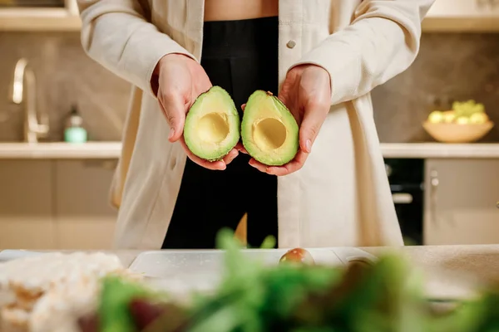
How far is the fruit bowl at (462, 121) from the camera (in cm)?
215.0
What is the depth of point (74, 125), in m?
2.252
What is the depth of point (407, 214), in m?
1.945
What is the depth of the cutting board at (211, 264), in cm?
70.9
